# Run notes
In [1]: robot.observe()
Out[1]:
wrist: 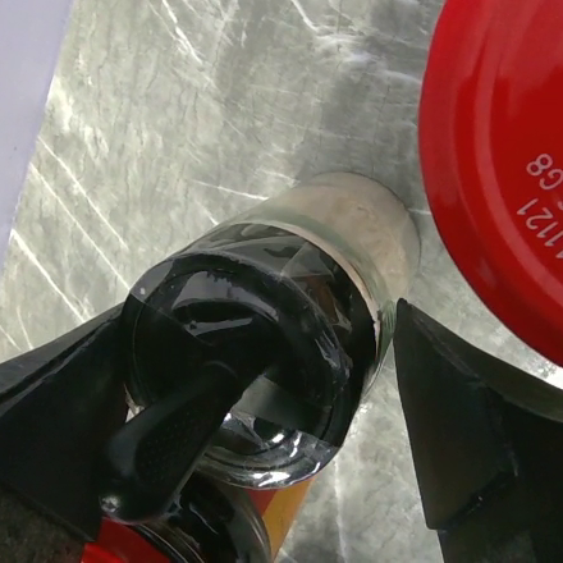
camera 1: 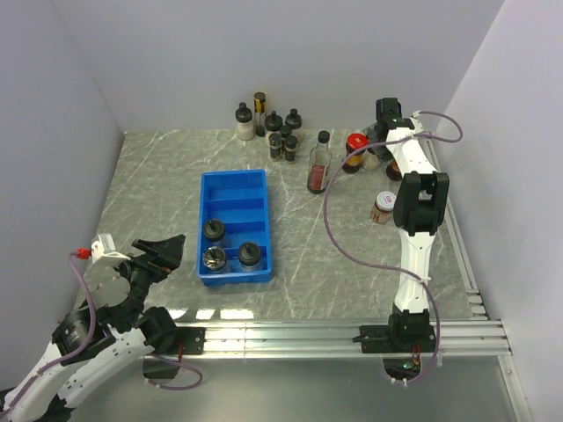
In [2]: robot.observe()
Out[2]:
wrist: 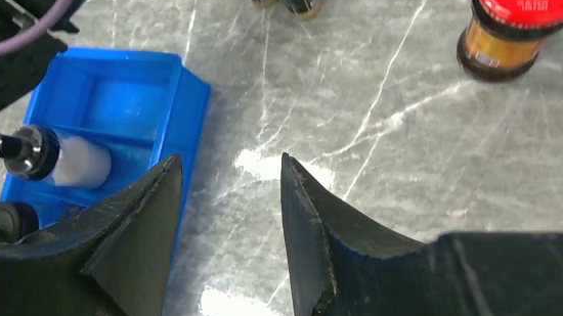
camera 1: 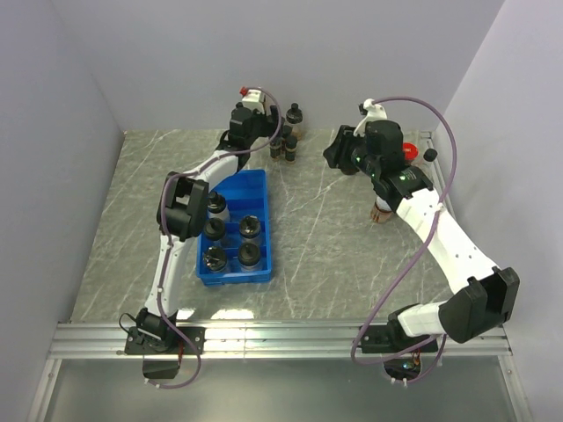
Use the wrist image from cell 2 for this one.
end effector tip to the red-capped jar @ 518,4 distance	0.24 m
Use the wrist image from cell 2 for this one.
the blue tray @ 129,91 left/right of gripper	left
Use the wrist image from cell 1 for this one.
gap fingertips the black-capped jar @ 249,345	0.04 m
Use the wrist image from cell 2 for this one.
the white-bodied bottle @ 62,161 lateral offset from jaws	left: 0.19 m
